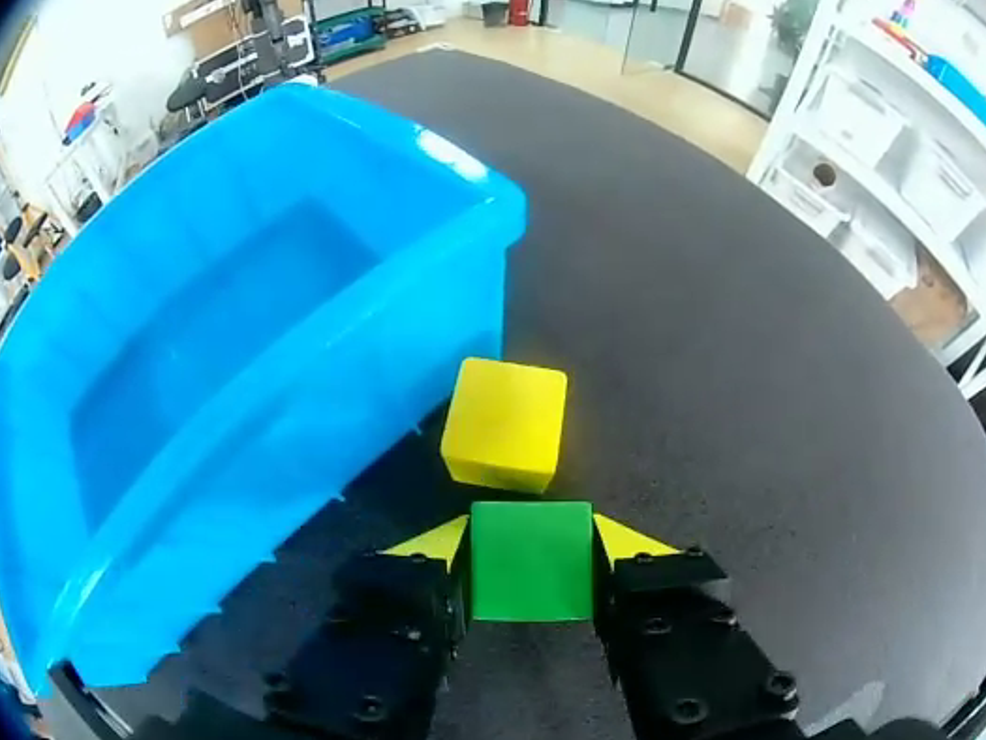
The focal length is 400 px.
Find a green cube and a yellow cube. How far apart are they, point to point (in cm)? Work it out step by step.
Green cube: at (528, 575), depth ≈ 9.0 cm
Yellow cube: at (506, 425), depth ≈ 10.0 cm
Gap in the image plane ≈ 3.8 cm
Depth gap = 10.0 − 9.0 = 1.0 cm
Total distance = √(gap in the image plane² + depth gap²) = √(3.8² + 1.0²) = 3.9 cm
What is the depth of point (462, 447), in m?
0.096
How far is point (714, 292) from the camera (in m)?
0.160
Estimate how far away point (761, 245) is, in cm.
17.9
